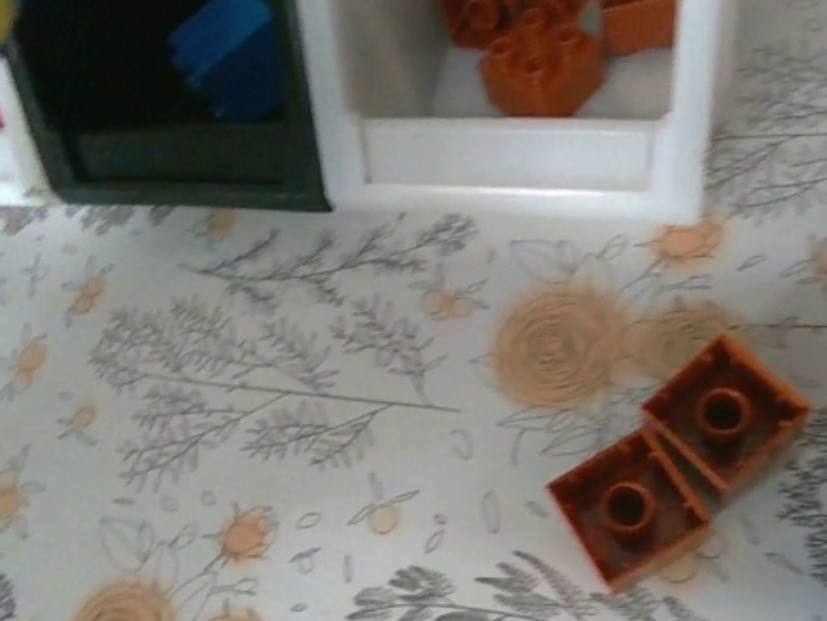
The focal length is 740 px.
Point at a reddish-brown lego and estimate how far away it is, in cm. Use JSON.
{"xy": [627, 500], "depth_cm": 19.7}
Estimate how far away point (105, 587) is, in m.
0.25
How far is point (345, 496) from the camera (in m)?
0.24
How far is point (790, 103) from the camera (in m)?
0.25
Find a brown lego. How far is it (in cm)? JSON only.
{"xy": [542, 69], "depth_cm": 24.8}
